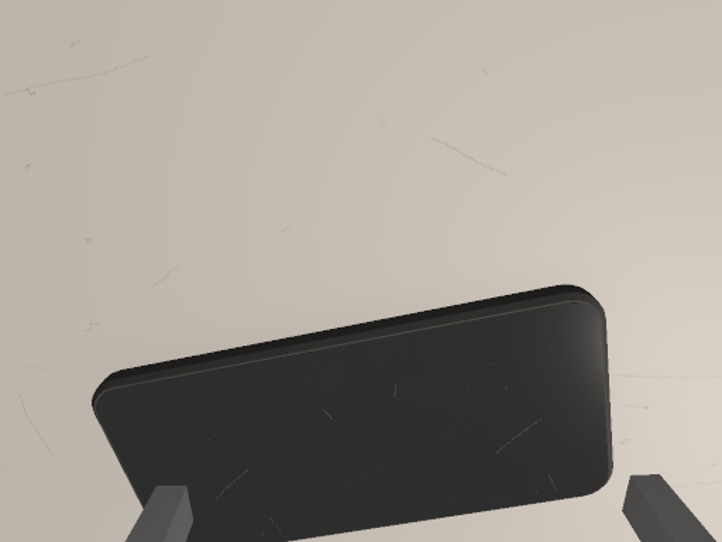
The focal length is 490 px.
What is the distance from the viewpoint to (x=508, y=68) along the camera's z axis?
111 millimetres

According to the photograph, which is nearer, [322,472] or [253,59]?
[253,59]

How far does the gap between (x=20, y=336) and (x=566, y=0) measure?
0.532ft

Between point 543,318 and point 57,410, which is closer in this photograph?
point 543,318

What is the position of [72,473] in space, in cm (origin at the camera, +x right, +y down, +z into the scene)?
(-9.1, 6.4, 15.7)

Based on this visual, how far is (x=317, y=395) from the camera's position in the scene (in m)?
0.134

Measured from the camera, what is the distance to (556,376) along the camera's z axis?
0.430 feet

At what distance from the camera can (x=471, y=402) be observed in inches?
5.30

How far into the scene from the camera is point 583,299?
0.404ft

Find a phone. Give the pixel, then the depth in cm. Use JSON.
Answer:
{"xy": [375, 419], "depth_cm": 13.7}

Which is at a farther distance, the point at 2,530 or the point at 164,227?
the point at 2,530

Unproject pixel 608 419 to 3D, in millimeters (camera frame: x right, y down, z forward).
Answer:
(68, 41, 137)

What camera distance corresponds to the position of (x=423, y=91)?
113 millimetres

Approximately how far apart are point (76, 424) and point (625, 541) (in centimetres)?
18.0

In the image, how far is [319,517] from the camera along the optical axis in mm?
151

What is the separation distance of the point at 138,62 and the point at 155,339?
0.072m

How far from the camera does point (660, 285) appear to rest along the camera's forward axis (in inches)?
5.11
